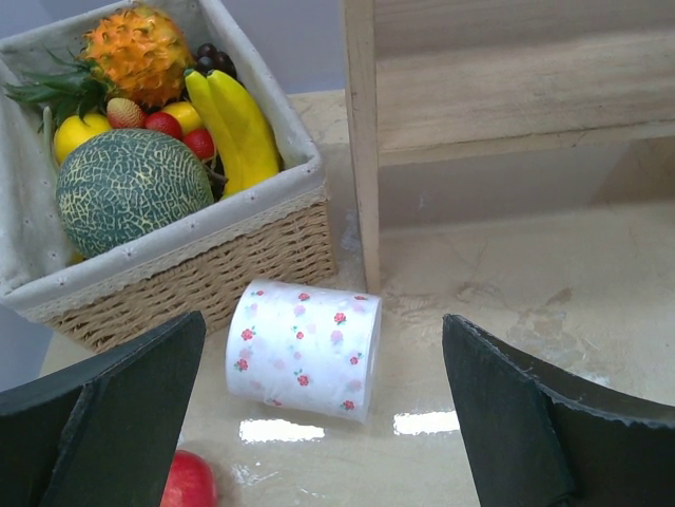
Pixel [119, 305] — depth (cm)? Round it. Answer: Approx. 34 centimeters
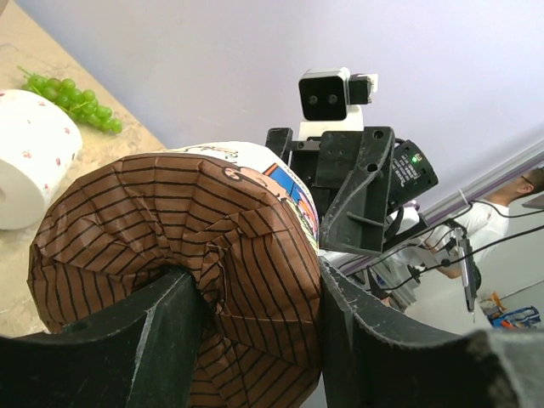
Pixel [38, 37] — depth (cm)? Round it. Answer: Approx. 59 centimeters
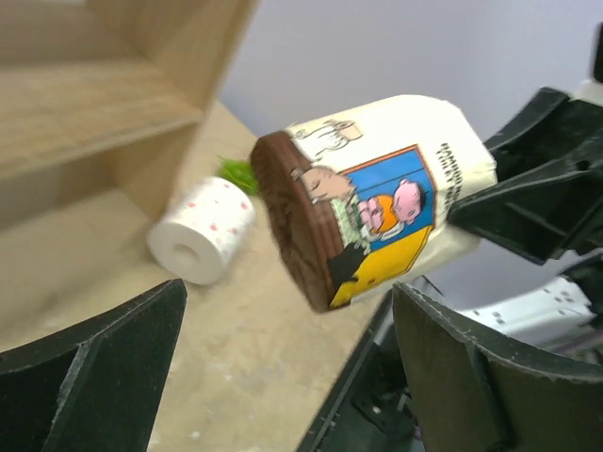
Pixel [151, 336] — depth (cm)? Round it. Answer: Approx. 11 centimeters
